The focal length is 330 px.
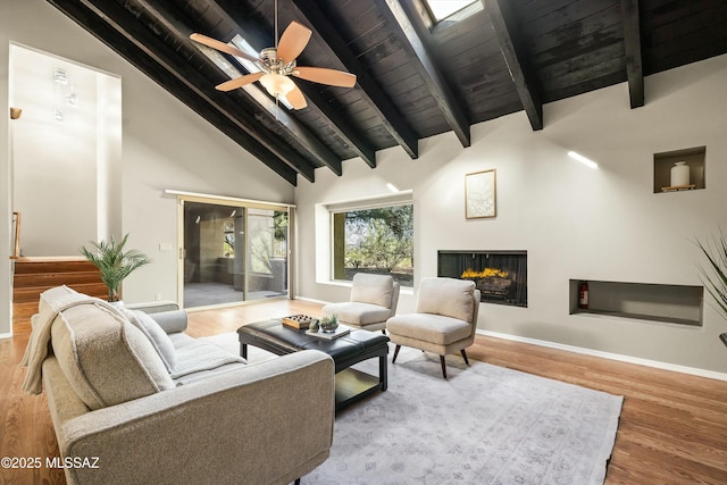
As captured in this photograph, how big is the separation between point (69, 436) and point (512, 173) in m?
4.34

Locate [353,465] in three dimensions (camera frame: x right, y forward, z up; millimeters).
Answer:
(-51, 1742, -1183)

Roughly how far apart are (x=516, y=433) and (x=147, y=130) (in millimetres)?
6082

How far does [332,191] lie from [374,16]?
11.1 ft

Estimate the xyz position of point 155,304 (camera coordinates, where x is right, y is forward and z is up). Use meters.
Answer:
(-1.94, 3.05, -0.58)

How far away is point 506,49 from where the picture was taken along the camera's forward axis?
9.86 ft

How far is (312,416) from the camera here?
4.80 feet

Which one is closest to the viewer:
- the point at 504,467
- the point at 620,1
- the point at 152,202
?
the point at 504,467

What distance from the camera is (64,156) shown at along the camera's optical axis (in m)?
6.41

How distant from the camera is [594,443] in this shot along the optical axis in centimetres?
192

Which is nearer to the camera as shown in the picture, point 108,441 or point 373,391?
point 108,441

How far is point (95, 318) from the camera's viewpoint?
4.04ft

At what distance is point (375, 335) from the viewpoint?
2672 millimetres

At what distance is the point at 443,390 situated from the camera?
261 cm

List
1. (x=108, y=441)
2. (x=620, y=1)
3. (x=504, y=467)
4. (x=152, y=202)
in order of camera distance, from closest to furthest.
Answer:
(x=108, y=441), (x=504, y=467), (x=620, y=1), (x=152, y=202)

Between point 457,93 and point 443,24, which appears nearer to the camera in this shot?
point 443,24

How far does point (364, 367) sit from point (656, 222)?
10.3ft

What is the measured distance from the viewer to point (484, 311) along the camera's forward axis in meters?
4.29

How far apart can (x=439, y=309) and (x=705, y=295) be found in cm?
234

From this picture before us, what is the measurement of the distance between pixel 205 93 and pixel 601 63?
4.99m

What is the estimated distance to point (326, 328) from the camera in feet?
9.05

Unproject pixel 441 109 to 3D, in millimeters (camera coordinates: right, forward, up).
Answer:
(924, 3893, 1578)
